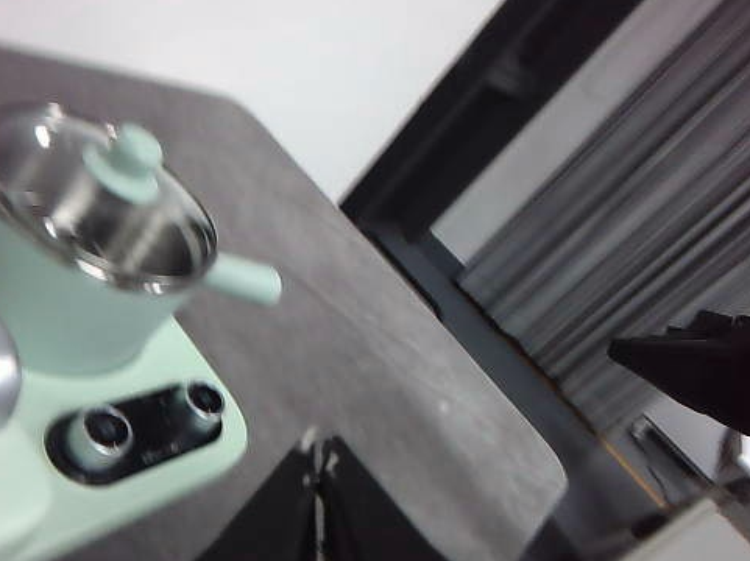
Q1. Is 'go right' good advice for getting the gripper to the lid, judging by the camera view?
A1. no

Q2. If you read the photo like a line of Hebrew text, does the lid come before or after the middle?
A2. after

